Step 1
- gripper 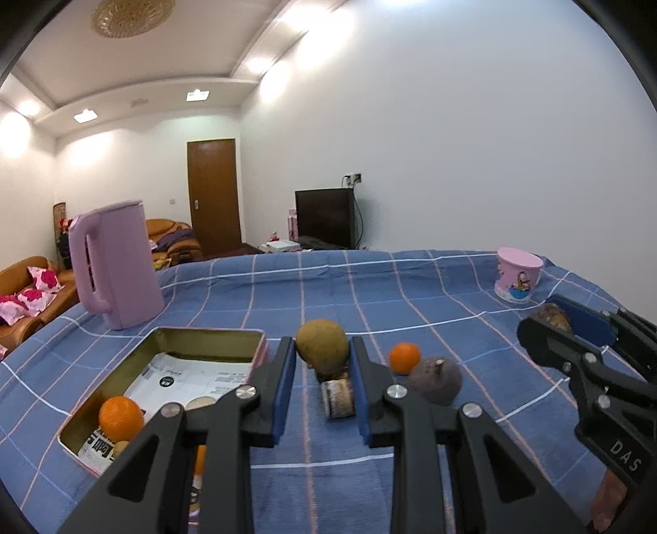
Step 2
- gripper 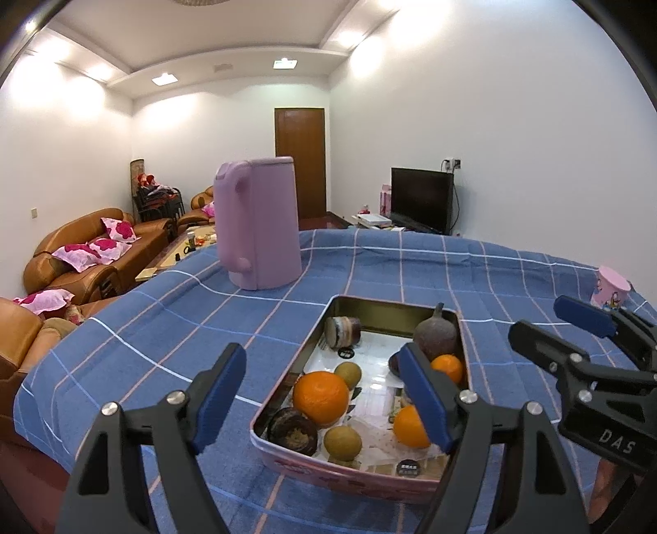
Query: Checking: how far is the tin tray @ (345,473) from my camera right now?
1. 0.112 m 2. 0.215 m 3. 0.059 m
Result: 1
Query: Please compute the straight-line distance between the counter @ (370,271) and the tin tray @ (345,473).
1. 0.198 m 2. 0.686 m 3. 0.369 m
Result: 3
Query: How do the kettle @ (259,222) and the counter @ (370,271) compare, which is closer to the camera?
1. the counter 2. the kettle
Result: 2
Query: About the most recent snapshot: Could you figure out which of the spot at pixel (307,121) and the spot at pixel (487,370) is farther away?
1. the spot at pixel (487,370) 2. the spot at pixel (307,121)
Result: 2
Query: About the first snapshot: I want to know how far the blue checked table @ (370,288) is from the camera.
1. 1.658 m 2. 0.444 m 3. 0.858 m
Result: 2
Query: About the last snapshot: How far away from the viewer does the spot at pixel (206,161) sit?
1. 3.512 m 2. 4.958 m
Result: 1
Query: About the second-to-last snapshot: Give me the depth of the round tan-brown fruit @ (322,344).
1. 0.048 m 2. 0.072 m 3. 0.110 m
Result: 3
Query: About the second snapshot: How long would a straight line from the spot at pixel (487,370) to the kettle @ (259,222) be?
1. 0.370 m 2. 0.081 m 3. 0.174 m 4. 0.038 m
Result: 1
